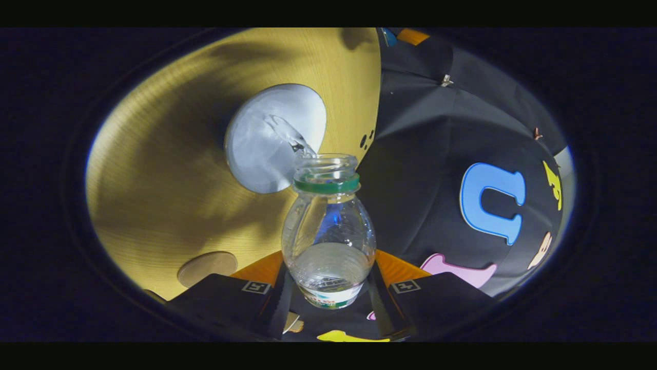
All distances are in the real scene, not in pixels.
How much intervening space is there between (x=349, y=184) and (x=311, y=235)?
3.8 centimetres

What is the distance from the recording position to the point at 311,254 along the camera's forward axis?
0.307ft

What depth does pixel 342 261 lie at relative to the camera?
93 mm

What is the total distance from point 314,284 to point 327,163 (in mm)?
86

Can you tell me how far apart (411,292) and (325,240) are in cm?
5.9

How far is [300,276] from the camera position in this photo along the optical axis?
0.099m

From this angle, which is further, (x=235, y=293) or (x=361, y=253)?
(x=361, y=253)

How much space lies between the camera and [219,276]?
7.6cm

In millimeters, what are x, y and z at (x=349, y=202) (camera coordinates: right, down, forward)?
(14, 1, 93)

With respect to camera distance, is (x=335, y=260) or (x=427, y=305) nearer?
(x=427, y=305)

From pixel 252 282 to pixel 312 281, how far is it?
1.51 inches

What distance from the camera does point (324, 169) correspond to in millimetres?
84

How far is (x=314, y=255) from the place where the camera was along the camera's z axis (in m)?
0.093

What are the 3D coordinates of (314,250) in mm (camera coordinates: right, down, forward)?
(-6, 32, 93)

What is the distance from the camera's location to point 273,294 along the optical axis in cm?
7.4

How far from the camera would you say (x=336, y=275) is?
9.5 cm

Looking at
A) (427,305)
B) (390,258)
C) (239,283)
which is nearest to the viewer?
(427,305)

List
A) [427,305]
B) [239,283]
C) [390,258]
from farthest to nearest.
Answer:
[390,258]
[239,283]
[427,305]

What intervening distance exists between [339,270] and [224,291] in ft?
0.225

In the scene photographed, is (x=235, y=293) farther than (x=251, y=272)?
No

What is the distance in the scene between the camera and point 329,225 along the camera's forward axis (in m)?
0.091

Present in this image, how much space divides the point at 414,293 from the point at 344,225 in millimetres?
59

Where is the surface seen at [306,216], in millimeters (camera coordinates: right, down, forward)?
(-10, 9, 92)
